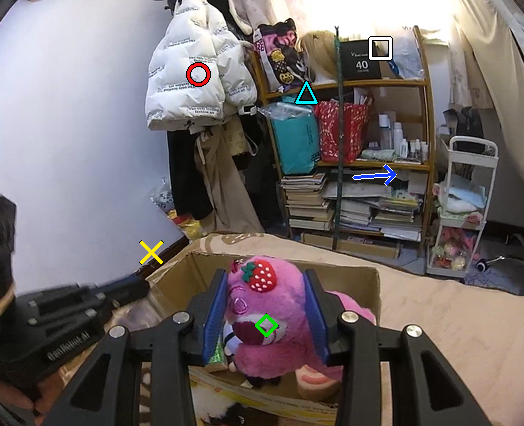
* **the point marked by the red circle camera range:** 63.9 cm.
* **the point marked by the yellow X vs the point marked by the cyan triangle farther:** The point marked by the yellow X.
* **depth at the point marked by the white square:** 57.2 cm.
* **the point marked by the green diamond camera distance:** 9.7 cm.
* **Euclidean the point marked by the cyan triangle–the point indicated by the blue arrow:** 49.8 cm.
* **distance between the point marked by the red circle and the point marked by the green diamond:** 79.5 cm.
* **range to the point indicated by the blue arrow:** 79.8 cm.
